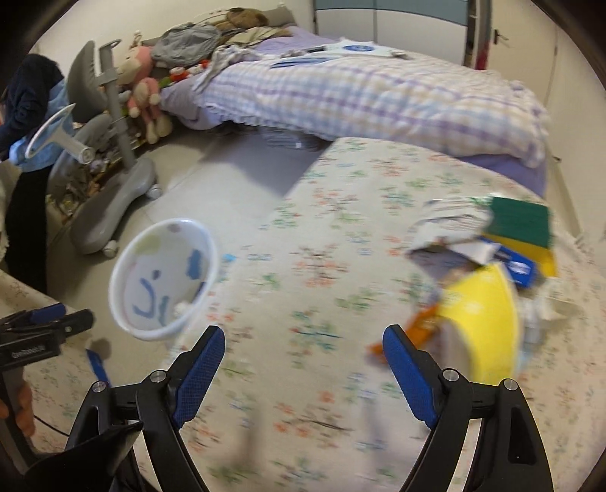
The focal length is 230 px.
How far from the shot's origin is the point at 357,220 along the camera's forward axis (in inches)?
10.33

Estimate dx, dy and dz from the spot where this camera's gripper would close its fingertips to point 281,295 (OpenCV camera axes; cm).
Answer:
(-2.4, -0.9, 9.3)

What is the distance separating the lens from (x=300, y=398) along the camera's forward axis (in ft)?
0.552

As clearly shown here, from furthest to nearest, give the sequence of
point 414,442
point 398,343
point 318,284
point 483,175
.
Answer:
point 483,175 > point 318,284 > point 414,442 > point 398,343

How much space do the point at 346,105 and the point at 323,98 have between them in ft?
0.225

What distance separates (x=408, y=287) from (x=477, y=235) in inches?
3.34

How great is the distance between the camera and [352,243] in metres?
0.246

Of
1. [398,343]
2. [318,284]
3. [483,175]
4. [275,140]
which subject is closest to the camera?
[398,343]

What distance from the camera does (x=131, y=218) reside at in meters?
0.806

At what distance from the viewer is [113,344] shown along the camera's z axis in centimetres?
51.3

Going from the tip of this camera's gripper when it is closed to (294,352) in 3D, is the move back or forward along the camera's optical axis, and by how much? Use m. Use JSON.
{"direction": "forward", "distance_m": 0.061}

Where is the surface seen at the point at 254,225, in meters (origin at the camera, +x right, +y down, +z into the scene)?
(-0.155, -0.127, 0.703)

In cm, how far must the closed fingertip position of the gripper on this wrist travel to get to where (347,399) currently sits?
8.5

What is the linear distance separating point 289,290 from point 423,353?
15.5cm

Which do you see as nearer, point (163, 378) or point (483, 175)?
point (163, 378)

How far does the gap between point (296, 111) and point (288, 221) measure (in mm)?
411

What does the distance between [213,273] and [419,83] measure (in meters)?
0.516

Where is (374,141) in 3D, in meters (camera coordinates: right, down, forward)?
(0.119, -0.215, 0.349)

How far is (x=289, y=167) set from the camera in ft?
2.796

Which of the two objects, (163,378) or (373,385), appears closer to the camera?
(163,378)

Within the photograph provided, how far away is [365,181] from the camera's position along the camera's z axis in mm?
299

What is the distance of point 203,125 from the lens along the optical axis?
902 millimetres

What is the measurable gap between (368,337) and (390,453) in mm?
107

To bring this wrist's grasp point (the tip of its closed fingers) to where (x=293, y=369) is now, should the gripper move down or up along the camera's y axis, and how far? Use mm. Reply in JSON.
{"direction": "down", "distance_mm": 50}

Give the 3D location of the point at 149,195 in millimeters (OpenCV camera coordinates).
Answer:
(-681, -311, 821)

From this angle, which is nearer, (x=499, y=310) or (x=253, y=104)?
(x=499, y=310)

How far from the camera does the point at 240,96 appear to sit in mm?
597
